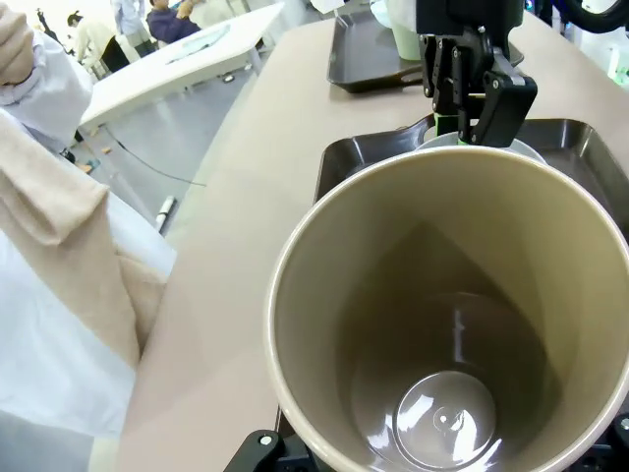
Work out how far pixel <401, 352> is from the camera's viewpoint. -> The depth is 12.7 cm.
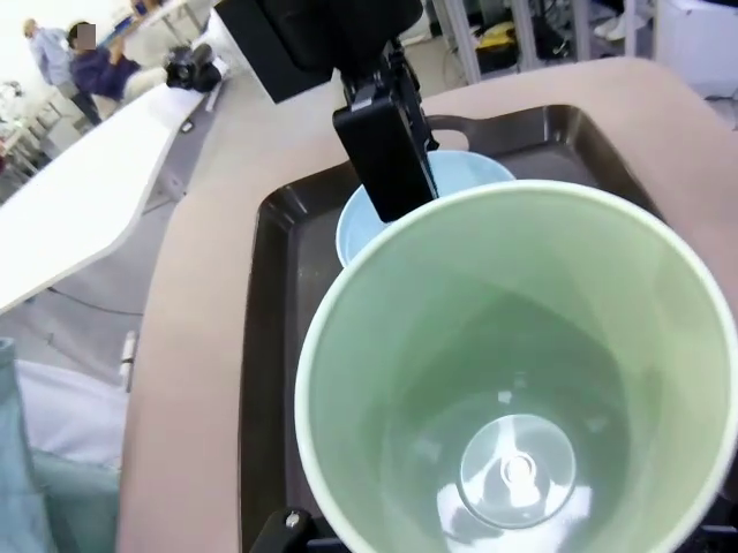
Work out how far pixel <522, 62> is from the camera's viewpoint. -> The depth is 164.3 cm.
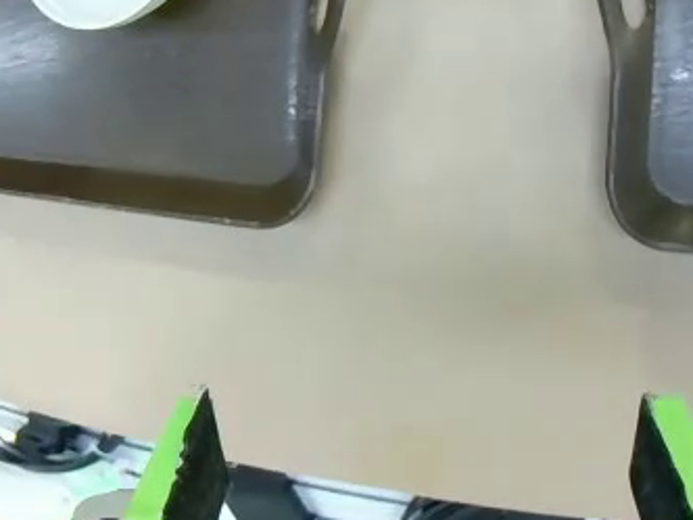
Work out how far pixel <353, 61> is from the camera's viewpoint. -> The depth is 38.3 cm.
